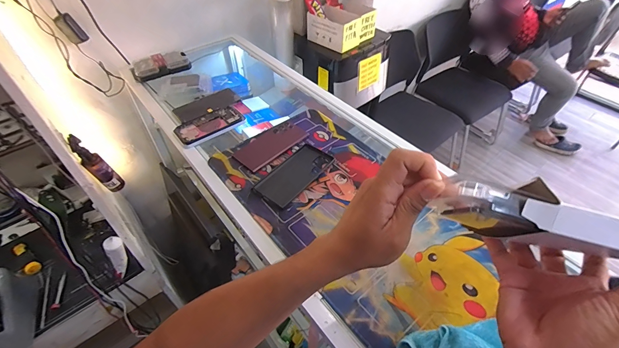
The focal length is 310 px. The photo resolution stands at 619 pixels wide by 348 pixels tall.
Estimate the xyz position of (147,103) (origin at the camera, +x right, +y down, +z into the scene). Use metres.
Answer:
(-0.502, -0.218, 0.959)

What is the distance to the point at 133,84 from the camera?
3.022 feet

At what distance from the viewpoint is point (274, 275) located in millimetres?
340

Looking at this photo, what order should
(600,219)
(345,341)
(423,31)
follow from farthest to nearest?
(423,31)
(345,341)
(600,219)

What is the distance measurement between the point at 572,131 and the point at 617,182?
1.760ft

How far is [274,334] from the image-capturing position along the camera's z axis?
1039 millimetres

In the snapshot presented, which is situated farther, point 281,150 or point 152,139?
point 152,139

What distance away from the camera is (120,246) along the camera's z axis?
0.679 meters

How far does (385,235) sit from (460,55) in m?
2.156

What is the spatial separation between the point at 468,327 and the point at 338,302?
17.6cm

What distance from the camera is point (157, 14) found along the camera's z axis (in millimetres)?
977

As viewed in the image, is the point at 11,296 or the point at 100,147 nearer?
the point at 11,296

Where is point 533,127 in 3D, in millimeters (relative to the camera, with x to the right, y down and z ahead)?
(1533, -321, 2121)

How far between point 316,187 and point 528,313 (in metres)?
0.381

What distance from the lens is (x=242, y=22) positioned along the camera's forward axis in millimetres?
1139

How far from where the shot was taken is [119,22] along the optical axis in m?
0.908

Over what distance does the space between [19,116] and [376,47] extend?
1.029 m

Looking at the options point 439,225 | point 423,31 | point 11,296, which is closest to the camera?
point 439,225

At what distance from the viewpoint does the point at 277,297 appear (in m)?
0.336

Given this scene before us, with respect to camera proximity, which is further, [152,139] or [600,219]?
[152,139]

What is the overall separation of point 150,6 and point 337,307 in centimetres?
101.4

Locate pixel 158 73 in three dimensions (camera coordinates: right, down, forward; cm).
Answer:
(-40.0, -26.7, 82.3)

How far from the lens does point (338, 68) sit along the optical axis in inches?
42.77
